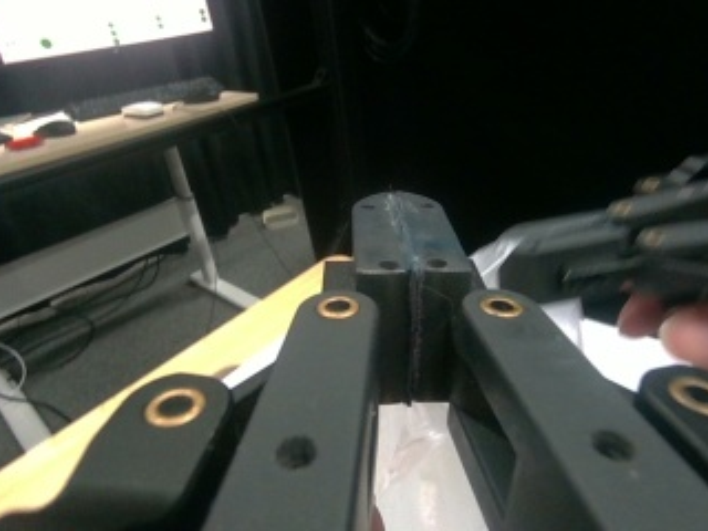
In this photo, of the spot at pixel column 481, row 158 and the spot at pixel column 155, row 215, the more distant one is the spot at pixel column 155, row 215.
In this photo, of the spot at pixel column 620, row 286 and the spot at pixel column 423, row 153, the more distant one is the spot at pixel column 423, row 153.
In this photo, of the spot at pixel column 273, row 348 and the spot at pixel column 505, row 169, the more distant one is the spot at pixel column 505, row 169.
Going straight from the spot at pixel column 620, row 286 to the spot at pixel column 481, row 158 covers 116 cm.
